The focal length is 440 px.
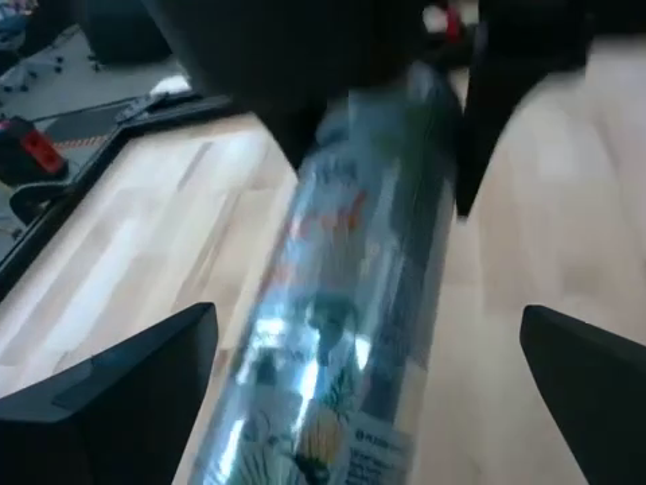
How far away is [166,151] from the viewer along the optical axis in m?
0.536

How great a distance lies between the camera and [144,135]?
0.590 m

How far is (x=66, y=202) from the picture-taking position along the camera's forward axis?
50.3 centimetres

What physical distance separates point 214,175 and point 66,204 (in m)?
0.186

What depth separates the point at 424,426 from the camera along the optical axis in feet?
0.729

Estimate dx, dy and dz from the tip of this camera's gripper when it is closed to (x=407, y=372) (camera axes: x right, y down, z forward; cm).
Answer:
(1.0, 1.5, 0.6)

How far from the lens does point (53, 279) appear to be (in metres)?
0.424

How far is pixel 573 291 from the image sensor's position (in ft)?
0.807

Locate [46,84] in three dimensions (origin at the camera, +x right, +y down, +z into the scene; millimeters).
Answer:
(-2464, -1410, 3908)

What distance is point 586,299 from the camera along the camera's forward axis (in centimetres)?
24.0

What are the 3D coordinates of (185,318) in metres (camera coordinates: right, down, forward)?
(-0.030, 0.016, 0.095)

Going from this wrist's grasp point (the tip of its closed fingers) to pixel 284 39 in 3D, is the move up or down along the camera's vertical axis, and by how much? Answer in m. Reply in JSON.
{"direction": "up", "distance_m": 0.054}

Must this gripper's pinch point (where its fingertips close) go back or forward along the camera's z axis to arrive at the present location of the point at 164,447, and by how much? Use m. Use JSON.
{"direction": "back", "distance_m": 0.028}

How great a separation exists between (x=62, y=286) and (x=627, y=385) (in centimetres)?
45.1

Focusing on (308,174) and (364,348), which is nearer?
(364,348)

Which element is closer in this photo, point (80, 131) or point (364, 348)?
point (364, 348)

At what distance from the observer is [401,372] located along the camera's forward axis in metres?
0.114

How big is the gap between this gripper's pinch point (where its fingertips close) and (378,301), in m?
0.009

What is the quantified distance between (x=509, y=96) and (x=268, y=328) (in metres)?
0.096

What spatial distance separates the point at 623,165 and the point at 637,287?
0.107m

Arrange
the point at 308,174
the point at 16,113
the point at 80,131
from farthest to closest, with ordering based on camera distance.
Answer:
1. the point at 16,113
2. the point at 80,131
3. the point at 308,174

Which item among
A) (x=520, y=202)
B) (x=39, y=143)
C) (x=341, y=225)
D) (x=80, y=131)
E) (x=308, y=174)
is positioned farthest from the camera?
(x=80, y=131)

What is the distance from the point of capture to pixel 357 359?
10.8cm

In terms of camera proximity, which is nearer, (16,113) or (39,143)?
(39,143)

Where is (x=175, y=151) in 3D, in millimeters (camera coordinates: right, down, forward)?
(-177, -109, 528)

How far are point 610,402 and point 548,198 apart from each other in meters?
0.254

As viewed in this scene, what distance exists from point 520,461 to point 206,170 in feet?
1.297
